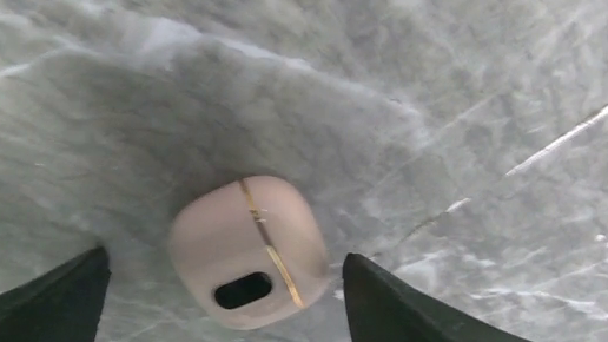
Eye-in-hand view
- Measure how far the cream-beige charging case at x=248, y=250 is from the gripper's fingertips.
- 2.1 centimetres, roughly.
